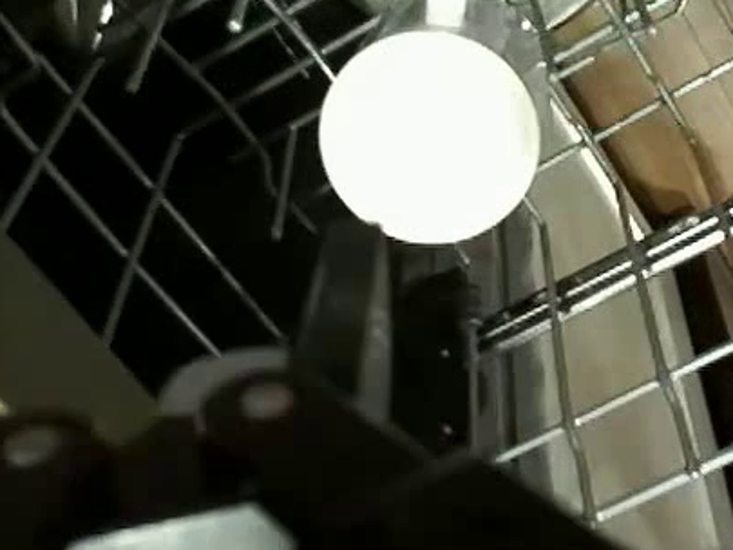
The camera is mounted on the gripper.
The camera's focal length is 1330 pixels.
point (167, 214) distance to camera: 57.0 centimeters
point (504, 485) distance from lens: 9.8 centimeters
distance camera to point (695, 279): 127.4 centimeters
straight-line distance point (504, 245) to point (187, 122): 15.7 centimeters
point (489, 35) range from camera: 48.6 centimeters
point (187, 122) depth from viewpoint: 59.8 centimeters
